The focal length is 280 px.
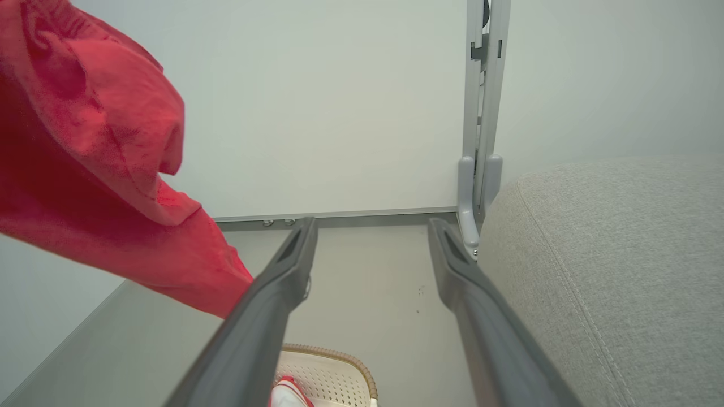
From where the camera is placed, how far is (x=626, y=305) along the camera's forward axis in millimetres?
229

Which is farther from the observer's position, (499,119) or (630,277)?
(499,119)

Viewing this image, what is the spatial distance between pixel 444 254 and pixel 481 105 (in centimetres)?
67.3

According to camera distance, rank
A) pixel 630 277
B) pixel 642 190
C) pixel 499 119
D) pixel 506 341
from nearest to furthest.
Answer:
pixel 506 341, pixel 630 277, pixel 642 190, pixel 499 119

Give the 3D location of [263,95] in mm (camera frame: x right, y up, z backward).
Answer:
(-252, 276, -716)

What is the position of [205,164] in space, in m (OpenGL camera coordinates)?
(-0.485, 0.120, -0.865)

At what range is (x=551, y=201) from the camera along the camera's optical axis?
36.3 centimetres

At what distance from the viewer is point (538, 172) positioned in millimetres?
435

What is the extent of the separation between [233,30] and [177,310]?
746 mm

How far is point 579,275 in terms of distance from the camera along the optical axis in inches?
10.71

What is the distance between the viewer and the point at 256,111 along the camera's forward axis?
742 mm

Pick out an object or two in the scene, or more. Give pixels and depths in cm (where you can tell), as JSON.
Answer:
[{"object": "seat", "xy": [611, 271], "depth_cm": 25.7}, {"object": "hanging garment", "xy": [84, 169]}]

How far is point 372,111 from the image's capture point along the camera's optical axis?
699 millimetres

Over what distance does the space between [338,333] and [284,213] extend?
44.9 centimetres

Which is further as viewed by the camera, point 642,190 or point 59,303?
point 59,303

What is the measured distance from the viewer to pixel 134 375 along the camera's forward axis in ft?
2.053

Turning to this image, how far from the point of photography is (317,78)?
0.674 m

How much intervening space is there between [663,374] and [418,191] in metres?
0.645
